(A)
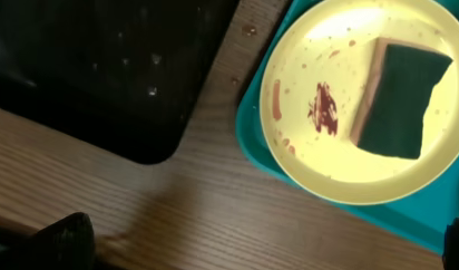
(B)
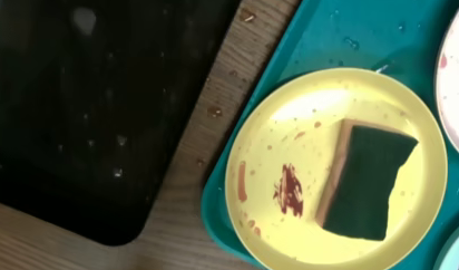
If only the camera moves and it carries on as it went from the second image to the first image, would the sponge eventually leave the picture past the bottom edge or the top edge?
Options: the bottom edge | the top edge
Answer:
the top edge
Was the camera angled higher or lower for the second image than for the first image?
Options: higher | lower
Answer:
higher
